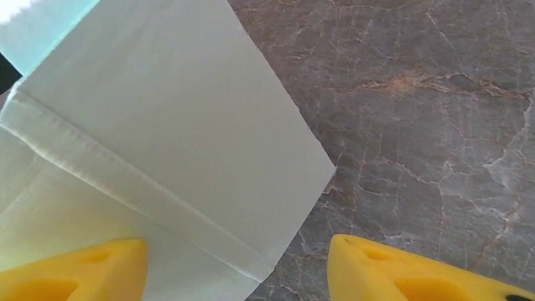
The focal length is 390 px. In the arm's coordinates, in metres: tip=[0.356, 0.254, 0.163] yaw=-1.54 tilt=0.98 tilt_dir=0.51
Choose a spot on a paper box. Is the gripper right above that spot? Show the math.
Paper box: pixel (148, 124)
Where the gripper would land: (392, 255)
Offset right in the picture ≈ -0.002 m
Offset up in the picture ≈ 0.024 m
Picture right, in the arm's axes = (cos(yaw), sin(yaw)) = (cos(-1.54), sin(-1.54)) = (0.031, -1.000)
Picture up, in the arm's axes = (-sin(yaw), cos(yaw)) = (1.000, 0.031)
Move = offset right × picture right + offset up × picture up = -0.002 × (0.031, -1.000) + 0.024 × (1.000, 0.031) = (0.024, 0.003) m
Target = tip + move = (0.356, 0.254) + (0.024, 0.003) = (0.380, 0.257) m
Length of the move = √(0.024² + 0.003²) = 0.024 m
Lined up (within 0.02 m)? 0.024 ≥ 0.02, so no
